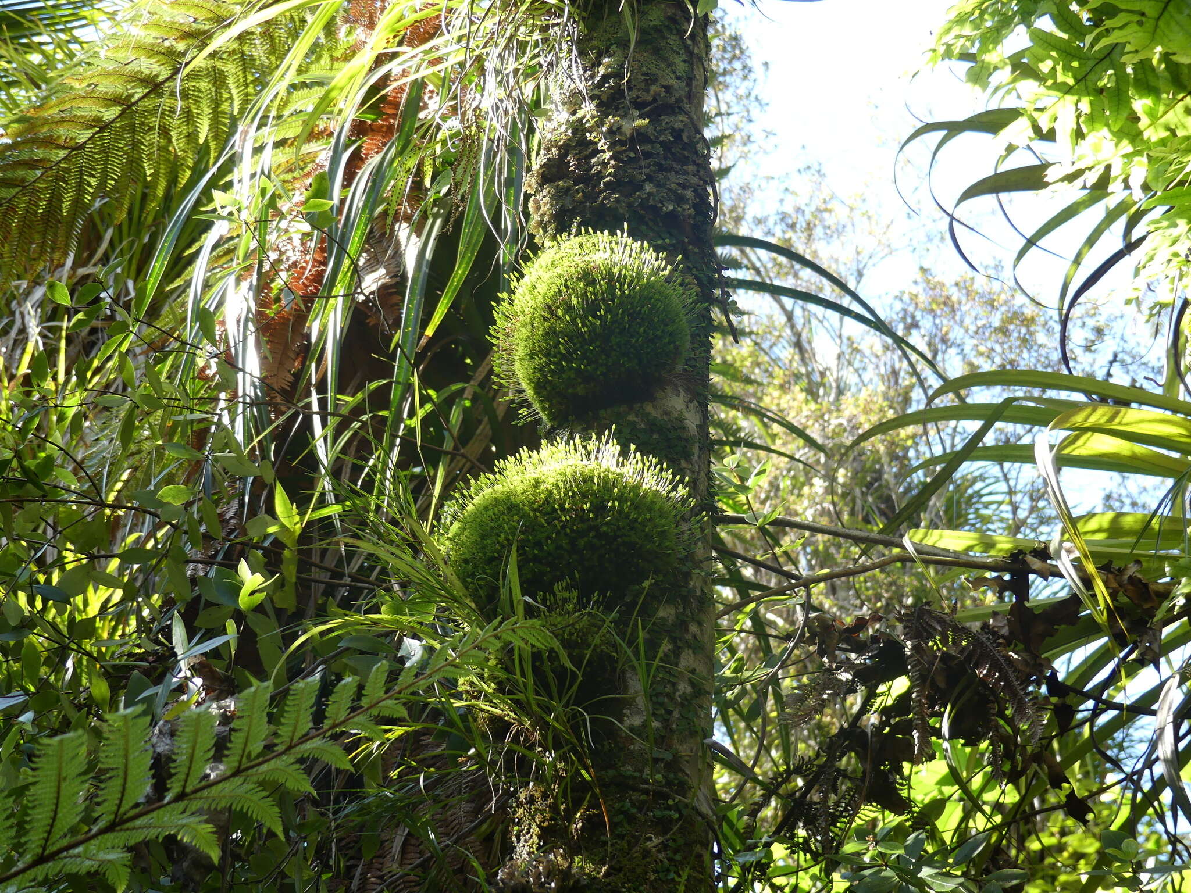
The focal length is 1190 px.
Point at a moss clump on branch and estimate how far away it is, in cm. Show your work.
Position in the image: (568, 524)
Opposite edges: (447, 538), (685, 510)
Apparent size = sqrt((685 - 447)^2 + (538 - 510)^2) = 240 px
True size ≈ 21.0 cm
Distance from the camera = focal length * true size / apparent size = 1190 * 21.0 / 240 = 104.1 cm
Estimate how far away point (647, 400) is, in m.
1.157
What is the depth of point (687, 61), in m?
1.254
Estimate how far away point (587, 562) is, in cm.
104.1
